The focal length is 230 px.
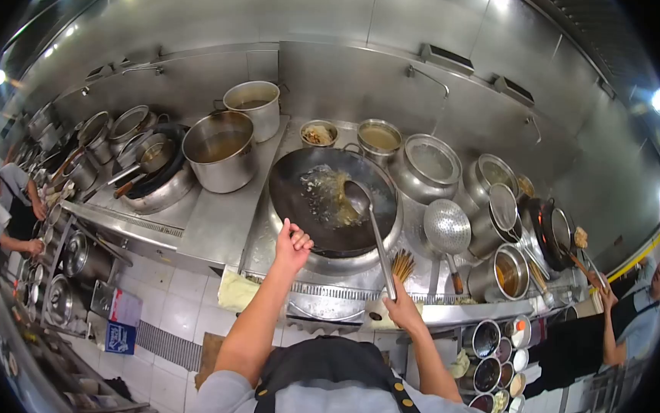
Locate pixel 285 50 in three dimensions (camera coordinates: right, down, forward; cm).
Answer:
(-24.6, -89.7, 111.1)

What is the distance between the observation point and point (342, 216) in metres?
0.850

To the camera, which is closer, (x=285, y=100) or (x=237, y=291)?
(x=237, y=291)

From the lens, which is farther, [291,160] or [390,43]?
[390,43]

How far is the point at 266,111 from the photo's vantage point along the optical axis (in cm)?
100.3

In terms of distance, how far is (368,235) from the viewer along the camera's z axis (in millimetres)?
789

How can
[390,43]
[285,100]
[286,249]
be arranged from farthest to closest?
[285,100], [390,43], [286,249]

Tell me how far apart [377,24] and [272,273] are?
48.10 inches

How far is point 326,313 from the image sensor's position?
0.722m

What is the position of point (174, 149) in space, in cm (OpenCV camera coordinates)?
(-79.1, -29.7, 98.0)

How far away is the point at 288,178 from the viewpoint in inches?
32.21

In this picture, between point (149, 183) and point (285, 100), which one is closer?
point (149, 183)

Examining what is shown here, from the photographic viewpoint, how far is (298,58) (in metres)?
1.135

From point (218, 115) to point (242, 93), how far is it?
11.61 inches

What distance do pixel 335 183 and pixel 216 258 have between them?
0.542 m

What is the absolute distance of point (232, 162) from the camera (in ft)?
2.799

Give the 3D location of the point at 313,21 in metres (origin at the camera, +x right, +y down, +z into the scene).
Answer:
(-0.081, -0.995, 0.971)

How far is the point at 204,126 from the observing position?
0.852 m

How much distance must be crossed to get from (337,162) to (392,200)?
0.266 m

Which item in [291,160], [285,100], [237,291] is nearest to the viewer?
[237,291]

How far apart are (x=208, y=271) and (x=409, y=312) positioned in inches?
59.69

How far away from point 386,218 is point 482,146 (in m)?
1.190

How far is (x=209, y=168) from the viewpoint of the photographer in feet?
2.733
